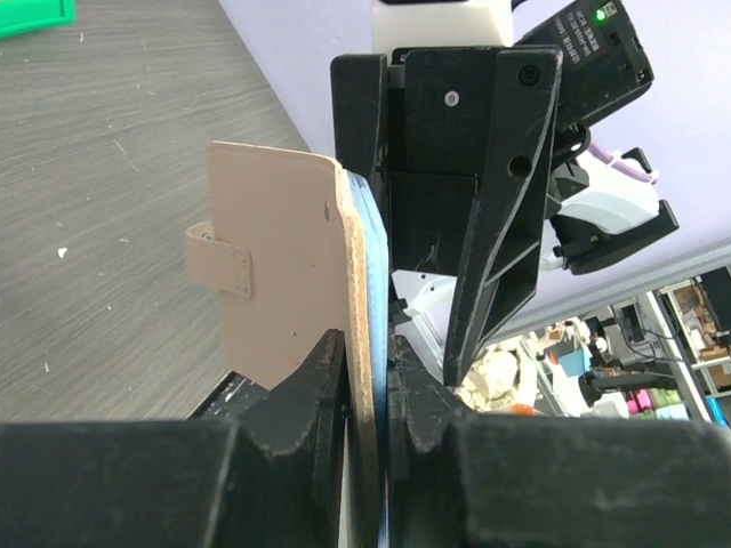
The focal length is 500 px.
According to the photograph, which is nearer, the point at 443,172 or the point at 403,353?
the point at 403,353

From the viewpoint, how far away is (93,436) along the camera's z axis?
34mm

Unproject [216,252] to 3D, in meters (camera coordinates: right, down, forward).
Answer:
(-0.060, -0.008, 0.198)

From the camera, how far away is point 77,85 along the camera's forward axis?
0.52m

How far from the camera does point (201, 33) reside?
2.446 feet

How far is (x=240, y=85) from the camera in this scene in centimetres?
77.7

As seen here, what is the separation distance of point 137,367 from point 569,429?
486 mm

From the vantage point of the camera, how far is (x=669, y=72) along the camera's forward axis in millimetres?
693

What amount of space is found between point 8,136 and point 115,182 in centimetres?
9.9

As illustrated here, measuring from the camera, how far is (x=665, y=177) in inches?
29.56

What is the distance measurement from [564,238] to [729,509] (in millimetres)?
550

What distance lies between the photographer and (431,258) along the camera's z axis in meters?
0.23

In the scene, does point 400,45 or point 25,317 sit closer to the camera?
point 400,45

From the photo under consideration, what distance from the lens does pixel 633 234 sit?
492 millimetres

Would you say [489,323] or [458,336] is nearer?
[458,336]

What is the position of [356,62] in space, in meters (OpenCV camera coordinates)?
(-0.003, -0.083, 0.193)

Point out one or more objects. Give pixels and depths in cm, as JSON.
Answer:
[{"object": "holder", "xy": [279, 263], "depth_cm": 17.8}]

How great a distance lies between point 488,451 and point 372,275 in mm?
84
